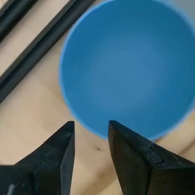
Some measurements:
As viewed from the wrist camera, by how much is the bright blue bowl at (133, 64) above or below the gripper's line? 20 mm up.
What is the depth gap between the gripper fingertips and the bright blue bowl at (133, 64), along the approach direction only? 132 mm.
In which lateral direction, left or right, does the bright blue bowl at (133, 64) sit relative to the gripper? Right.
